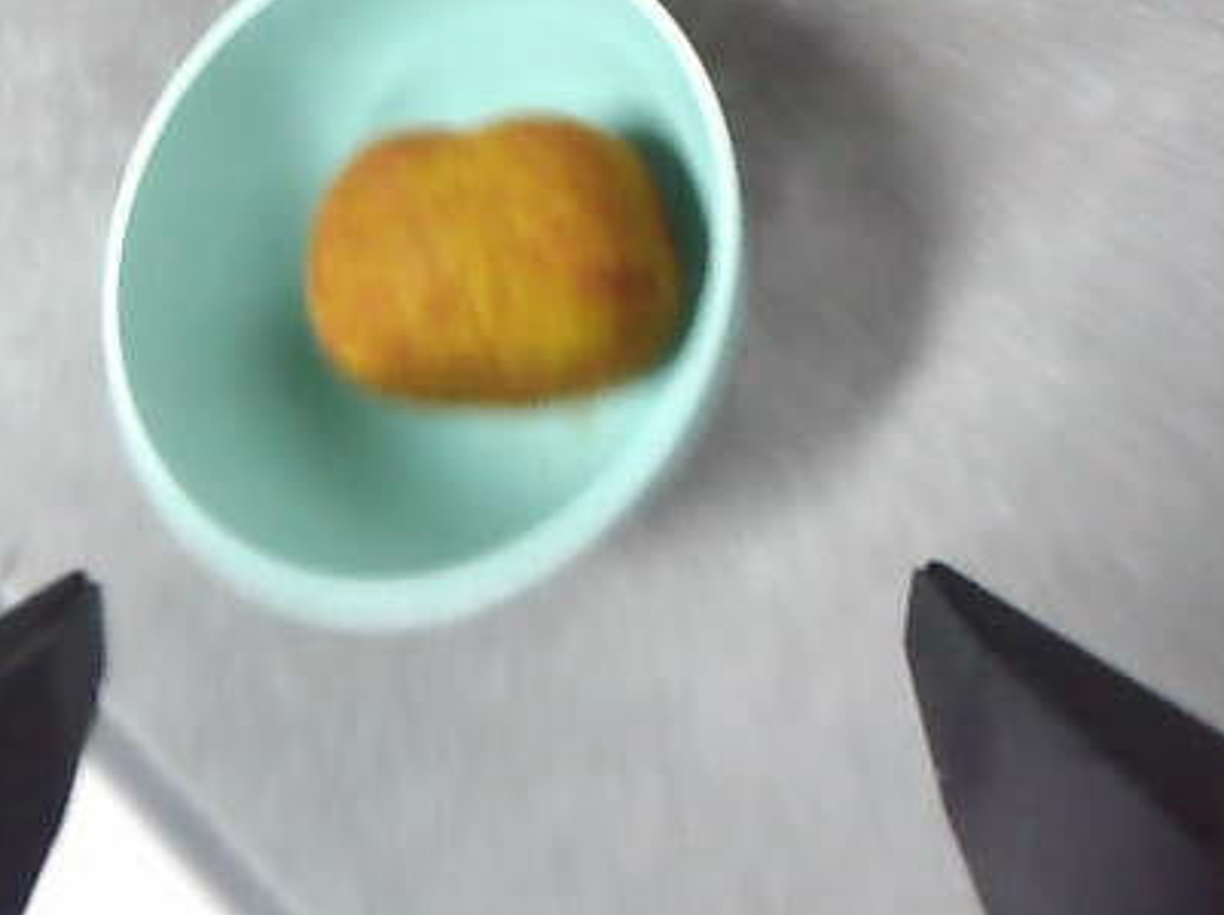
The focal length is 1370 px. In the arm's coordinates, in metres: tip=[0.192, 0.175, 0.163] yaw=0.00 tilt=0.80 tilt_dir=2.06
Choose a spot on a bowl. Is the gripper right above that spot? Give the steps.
Bowl: pixel (361, 513)
Spot straight below the gripper: (842, 674)
Error right in the image ≈ -0.082 m
Error up in the image ≈ 0.028 m
Image right, in the arm's axes = (cos(yaw), sin(yaw)) = (cos(0.00), sin(0.00)) = (1.000, 0.000)
Image up, in the arm's axes = (-sin(yaw), cos(yaw)) = (0.000, 1.000)
Move = error right × image right + error up × image up = -0.082 × (1.000, 0.000) + 0.028 × (0.000, 1.000) = (-0.082, 0.028) m
Goal = tip + move = (0.192, 0.175) + (-0.082, 0.028) = (0.110, 0.203) m
Distance to move = √((-0.082)² + 0.028²) = 0.087 m
Lined up (within 0.02 m)? 0.087 ≥ 0.02, so no
